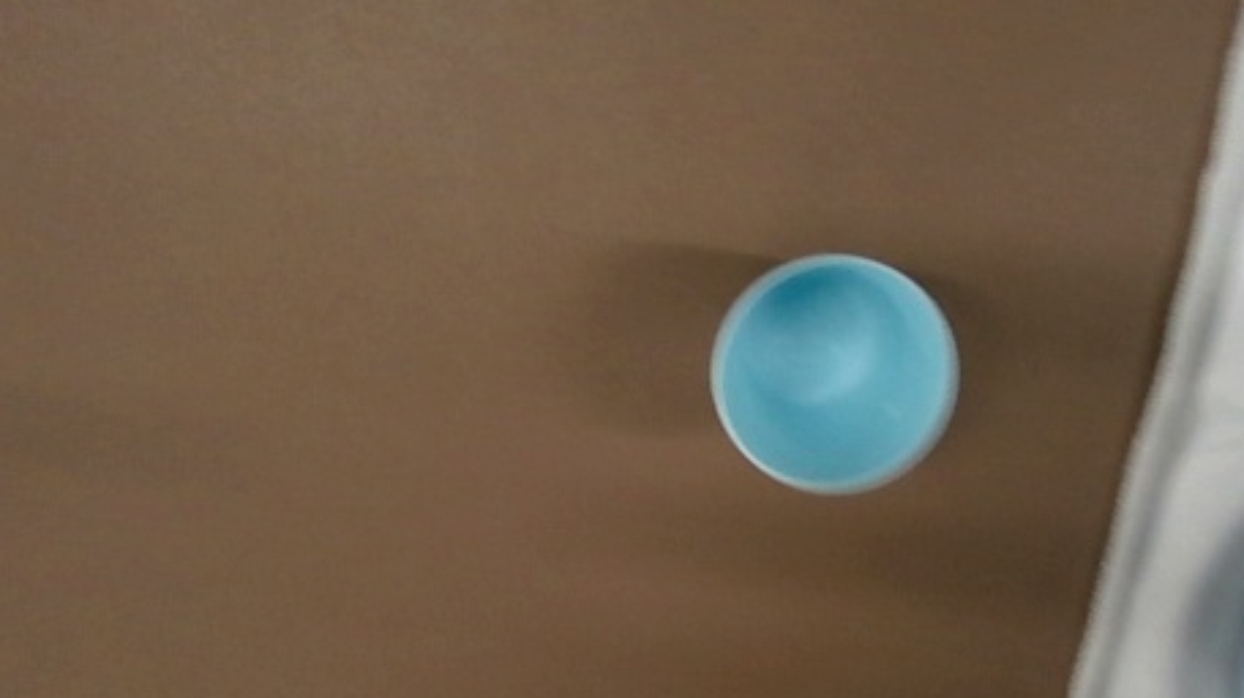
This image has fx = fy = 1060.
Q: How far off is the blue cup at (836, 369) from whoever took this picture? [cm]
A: 40.9
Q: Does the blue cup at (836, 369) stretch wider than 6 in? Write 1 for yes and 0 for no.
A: 0
